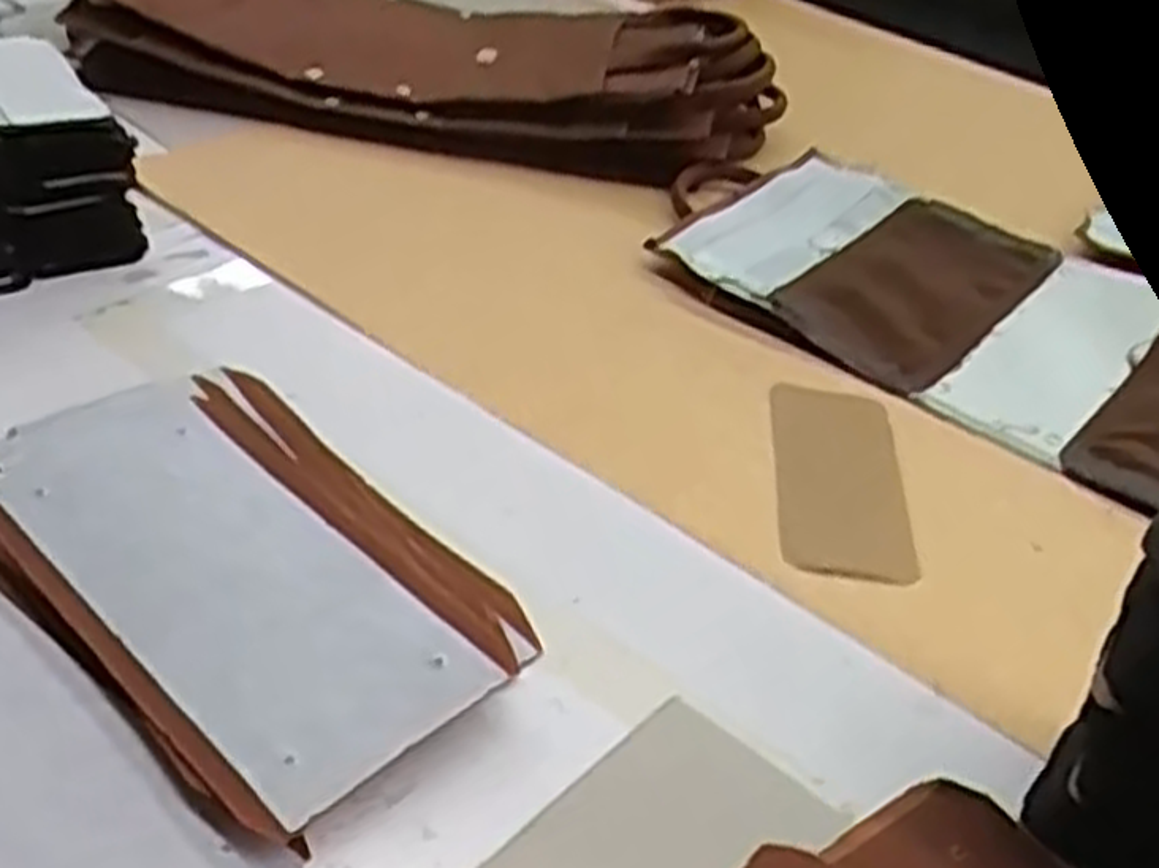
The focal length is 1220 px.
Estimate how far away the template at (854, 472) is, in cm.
68.6
